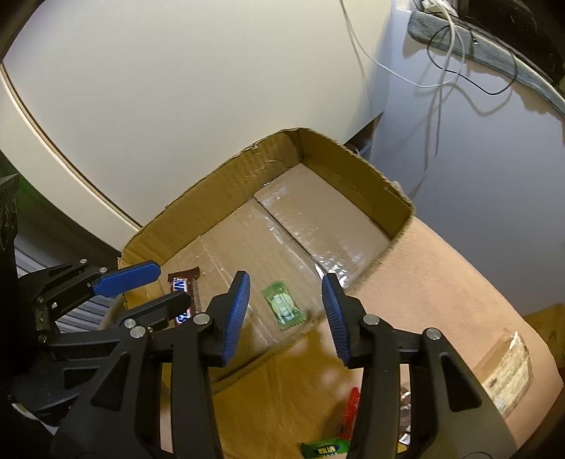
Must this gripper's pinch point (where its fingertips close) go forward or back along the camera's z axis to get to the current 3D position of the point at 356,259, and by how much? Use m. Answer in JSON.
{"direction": "forward", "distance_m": 0.077}

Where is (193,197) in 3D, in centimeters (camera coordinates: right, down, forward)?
(-9.7, -2.8, 21.8)

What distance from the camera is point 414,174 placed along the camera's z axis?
0.60 metres

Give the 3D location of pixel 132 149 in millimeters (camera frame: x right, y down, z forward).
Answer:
(-154, -76, 171)

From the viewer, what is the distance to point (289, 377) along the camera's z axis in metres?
0.16

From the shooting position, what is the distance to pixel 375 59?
34.6 centimetres

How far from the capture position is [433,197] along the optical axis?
58.3cm

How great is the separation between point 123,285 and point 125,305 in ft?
0.17

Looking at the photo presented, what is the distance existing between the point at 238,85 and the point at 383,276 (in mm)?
264

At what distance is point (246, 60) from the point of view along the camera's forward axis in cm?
19.6

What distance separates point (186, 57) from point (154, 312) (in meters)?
0.22

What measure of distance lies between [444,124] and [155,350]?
639 millimetres

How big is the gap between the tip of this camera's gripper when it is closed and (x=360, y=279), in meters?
0.10

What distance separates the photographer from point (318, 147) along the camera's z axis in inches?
9.25

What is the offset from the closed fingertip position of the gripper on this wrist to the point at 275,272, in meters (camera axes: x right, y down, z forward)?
(-0.010, 0.012, 0.086)

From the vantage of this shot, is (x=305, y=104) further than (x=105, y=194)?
Yes

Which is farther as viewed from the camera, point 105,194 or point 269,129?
point 269,129

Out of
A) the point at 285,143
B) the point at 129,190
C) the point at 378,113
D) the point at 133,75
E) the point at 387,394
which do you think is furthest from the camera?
the point at 378,113

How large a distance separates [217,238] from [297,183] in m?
0.12

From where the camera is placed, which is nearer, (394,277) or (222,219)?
(394,277)

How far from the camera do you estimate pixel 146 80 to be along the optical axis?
0.452 ft

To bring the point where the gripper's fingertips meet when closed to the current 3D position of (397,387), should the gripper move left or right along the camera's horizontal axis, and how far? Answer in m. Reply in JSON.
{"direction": "right", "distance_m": 0.030}

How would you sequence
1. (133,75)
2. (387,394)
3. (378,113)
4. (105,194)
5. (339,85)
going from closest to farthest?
(387,394) → (133,75) → (105,194) → (339,85) → (378,113)

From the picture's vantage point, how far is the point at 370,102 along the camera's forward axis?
1.471ft

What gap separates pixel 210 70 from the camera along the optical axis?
17.8 cm

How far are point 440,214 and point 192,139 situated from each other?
740mm

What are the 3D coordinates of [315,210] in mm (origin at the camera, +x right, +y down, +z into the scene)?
(35, -15, 241)
